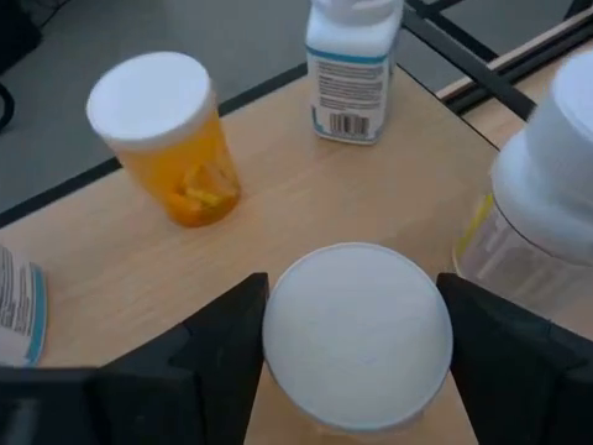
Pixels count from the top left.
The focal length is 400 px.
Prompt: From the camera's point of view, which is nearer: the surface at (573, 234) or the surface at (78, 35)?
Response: the surface at (573, 234)

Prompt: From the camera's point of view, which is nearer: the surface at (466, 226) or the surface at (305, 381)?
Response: the surface at (305, 381)

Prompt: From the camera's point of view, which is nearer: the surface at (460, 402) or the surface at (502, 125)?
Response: the surface at (460, 402)

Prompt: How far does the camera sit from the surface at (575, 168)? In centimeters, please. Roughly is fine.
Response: 9 cm

